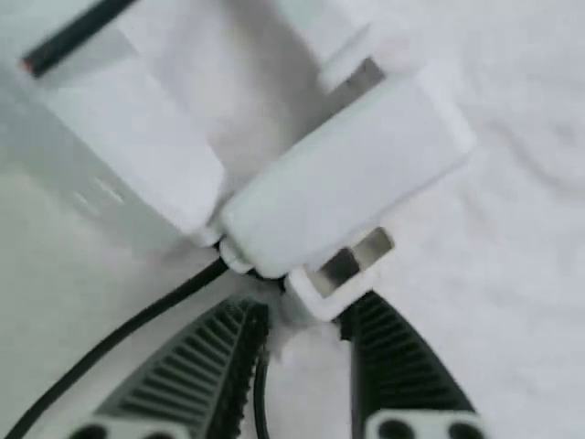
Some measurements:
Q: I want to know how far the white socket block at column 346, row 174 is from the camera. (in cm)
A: 9.5 cm, roughly.
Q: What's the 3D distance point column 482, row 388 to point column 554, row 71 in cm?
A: Straight line: 10.5 cm.
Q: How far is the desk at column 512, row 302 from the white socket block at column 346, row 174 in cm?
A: approx 7.8 cm
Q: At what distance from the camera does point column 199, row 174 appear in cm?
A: The depth is 10.1 cm.
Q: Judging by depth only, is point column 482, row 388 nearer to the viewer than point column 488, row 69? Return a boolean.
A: false
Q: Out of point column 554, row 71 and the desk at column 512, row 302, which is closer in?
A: I'd say point column 554, row 71.
